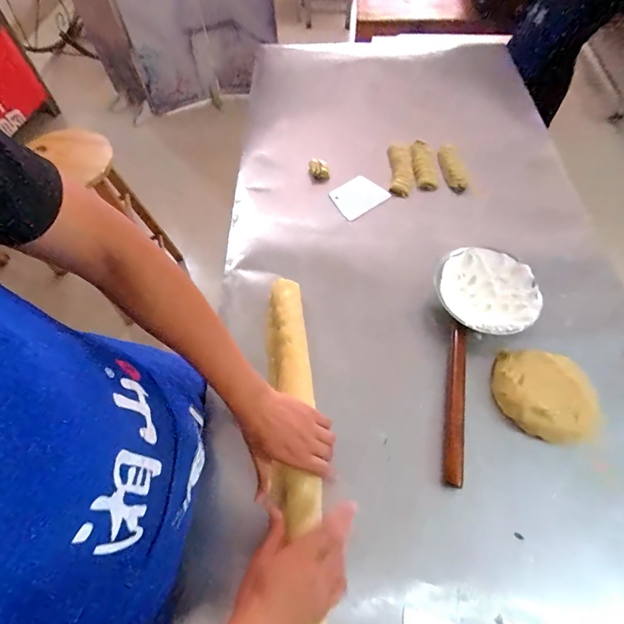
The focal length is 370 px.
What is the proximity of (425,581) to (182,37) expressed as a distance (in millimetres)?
2398

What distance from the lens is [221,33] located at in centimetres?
209.8

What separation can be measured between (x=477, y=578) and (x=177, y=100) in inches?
98.28

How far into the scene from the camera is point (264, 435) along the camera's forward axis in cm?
48.7

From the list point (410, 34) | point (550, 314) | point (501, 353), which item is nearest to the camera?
point (501, 353)

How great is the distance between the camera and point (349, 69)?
115.3cm

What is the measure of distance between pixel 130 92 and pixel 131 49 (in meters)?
0.327

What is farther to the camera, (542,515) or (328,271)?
(328,271)

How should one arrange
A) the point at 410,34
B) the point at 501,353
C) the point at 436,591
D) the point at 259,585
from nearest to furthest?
1. the point at 259,585
2. the point at 436,591
3. the point at 501,353
4. the point at 410,34

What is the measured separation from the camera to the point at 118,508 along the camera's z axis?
13.05 inches

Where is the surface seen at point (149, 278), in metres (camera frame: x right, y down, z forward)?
(-0.183, -0.038, 0.412)

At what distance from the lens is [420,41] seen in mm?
1748

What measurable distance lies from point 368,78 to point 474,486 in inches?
44.56

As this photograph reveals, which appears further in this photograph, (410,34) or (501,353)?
(410,34)

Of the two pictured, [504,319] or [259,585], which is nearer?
[259,585]

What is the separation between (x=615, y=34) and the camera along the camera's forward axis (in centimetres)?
185.4

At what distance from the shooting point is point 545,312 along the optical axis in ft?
2.428

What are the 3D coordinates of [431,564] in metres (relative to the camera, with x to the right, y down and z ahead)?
(0.166, 0.351, 0.509)

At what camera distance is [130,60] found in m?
2.095

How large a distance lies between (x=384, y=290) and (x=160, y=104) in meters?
2.161

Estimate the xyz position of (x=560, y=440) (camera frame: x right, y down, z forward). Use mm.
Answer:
(388, 200, 571)

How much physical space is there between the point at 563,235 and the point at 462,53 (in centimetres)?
66.9

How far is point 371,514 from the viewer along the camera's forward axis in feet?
1.801
